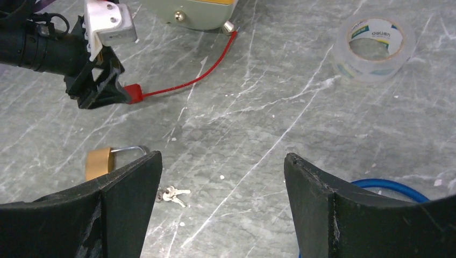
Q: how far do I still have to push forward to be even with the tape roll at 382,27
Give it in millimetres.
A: 282 millimetres
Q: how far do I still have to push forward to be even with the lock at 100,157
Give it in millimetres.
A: 145 millimetres
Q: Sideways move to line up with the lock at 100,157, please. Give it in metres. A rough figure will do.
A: 0.23 metres to the left
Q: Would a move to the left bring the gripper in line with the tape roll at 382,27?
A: no
